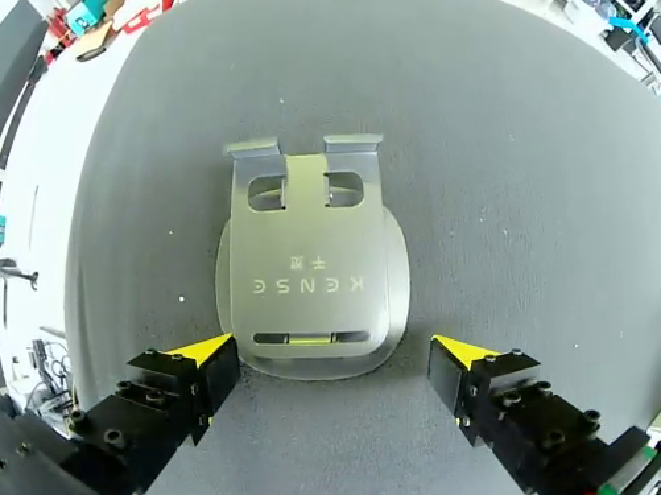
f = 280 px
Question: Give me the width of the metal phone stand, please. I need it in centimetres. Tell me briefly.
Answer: roughly 8.3 cm

